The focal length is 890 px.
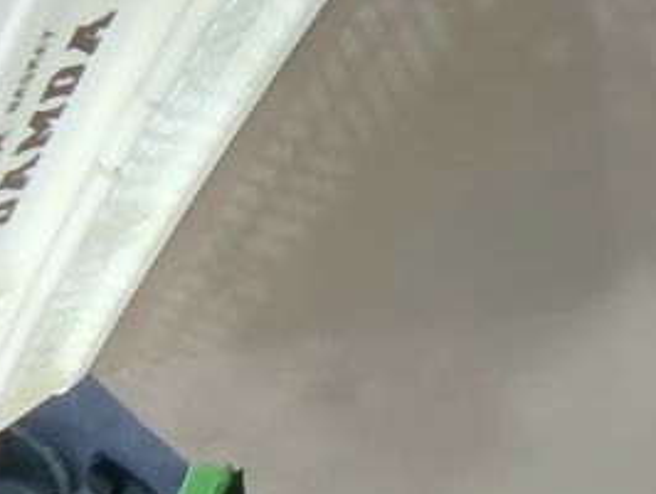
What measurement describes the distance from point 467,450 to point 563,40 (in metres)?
0.17

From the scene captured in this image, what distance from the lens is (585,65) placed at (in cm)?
28.3

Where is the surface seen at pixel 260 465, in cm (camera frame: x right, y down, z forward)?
(-3.2, 9.8, 39.4)

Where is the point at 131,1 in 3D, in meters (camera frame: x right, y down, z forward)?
(-0.048, -0.059, 0.209)

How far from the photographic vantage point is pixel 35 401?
37.7 cm

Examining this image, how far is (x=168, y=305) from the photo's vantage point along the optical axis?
1.265 feet

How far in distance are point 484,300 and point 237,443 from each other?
139 mm

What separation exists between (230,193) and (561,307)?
0.447 feet

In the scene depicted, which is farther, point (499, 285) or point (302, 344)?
point (302, 344)

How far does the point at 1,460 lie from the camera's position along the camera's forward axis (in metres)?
1.79

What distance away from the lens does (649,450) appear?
0.32 metres

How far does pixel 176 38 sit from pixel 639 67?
0.486 feet

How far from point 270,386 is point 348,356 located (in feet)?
0.14

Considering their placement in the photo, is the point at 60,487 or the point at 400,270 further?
the point at 60,487

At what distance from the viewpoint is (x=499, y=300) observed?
323mm

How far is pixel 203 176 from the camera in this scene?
35.3 centimetres

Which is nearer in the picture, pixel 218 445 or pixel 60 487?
pixel 218 445

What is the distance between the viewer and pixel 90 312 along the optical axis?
0.36 meters

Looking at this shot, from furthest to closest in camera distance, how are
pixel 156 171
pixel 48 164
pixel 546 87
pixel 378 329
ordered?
pixel 378 329
pixel 156 171
pixel 546 87
pixel 48 164

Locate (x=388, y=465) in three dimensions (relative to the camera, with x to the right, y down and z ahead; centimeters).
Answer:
(2.4, 9.1, 36.6)

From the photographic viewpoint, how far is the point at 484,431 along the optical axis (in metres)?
0.34

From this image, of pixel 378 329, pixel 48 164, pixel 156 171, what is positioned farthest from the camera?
pixel 378 329

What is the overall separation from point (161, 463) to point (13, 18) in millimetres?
1557
